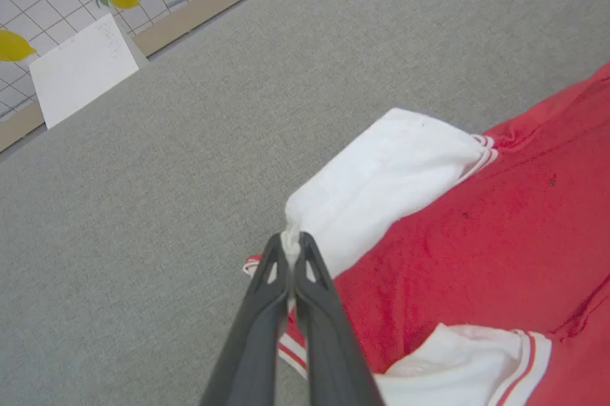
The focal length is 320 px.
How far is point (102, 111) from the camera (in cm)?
32.6
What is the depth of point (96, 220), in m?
0.280
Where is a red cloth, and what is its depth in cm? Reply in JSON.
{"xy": [547, 250], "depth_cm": 20.5}
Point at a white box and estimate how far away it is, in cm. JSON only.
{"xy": [75, 73], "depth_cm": 66.1}
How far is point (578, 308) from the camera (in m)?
0.197
